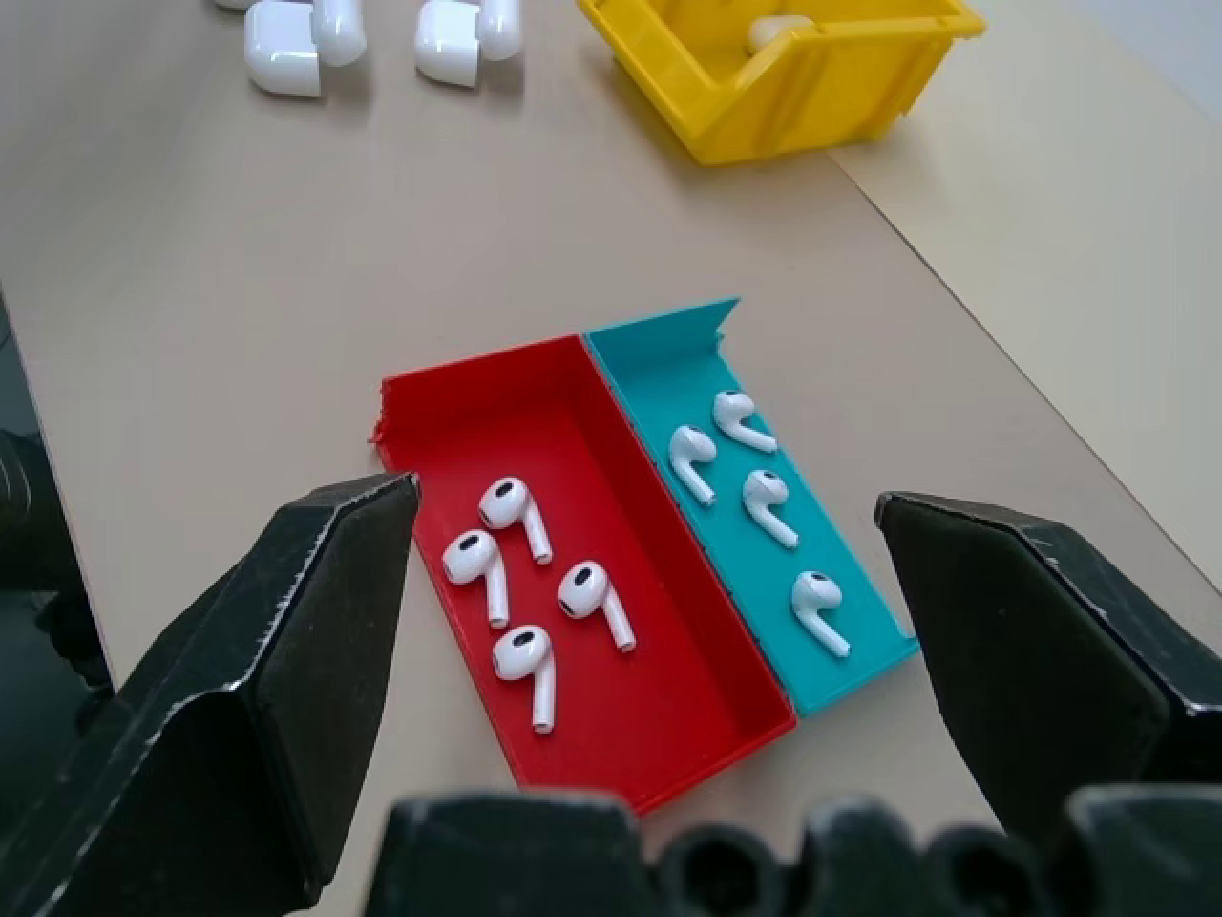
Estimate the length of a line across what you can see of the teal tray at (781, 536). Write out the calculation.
Physical size: about 14.5 cm
Edges: (659, 318), (863, 682)
Size in pixels = sqrt((863 - 659)^2 + (682 - 318)^2) = 417 px
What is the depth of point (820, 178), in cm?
40.3
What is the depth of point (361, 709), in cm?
7.8
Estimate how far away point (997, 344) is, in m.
0.36
